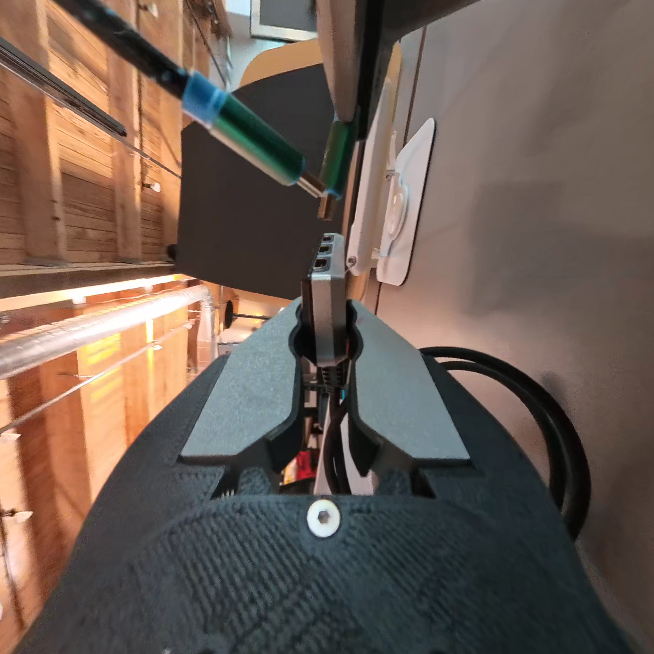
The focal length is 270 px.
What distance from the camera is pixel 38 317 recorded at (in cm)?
260.4

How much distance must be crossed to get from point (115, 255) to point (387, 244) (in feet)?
14.810

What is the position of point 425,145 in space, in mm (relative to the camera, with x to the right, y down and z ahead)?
(134, -247, 374)

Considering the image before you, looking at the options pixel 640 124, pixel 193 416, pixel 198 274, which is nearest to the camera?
pixel 193 416

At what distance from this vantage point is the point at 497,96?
9.33 inches

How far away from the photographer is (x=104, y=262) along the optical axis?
354.9 centimetres

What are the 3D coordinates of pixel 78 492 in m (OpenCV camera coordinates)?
(-2.861, 1.900, 3.159)

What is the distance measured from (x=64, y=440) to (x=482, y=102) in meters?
4.301

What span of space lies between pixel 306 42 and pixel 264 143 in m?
0.399

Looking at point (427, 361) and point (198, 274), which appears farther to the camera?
point (198, 274)

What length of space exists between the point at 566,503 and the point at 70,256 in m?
4.213

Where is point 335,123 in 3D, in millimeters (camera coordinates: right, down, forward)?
(3, -76, 103)

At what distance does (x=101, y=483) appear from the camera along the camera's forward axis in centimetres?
382.2

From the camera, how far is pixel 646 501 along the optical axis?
112 millimetres

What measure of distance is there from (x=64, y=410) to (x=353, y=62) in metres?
4.069

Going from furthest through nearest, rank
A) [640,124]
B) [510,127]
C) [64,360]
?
[64,360] → [510,127] → [640,124]

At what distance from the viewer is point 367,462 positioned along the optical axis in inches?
2.92

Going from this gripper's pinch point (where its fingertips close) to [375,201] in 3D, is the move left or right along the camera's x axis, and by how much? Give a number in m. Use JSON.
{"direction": "right", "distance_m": 0.058}

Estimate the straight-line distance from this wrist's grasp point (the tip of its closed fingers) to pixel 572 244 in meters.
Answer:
0.144

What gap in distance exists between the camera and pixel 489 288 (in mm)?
221

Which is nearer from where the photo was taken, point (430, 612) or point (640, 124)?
point (430, 612)

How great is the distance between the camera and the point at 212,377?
8.5cm

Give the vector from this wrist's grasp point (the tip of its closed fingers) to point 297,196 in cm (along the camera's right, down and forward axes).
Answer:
(-3.9, -16.0, 21.6)

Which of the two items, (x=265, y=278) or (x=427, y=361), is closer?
(x=427, y=361)

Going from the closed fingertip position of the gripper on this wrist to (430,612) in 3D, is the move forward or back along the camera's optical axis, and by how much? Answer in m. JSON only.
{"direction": "back", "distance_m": 0.113}

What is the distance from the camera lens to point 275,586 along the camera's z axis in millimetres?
42

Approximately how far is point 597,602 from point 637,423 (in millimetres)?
117
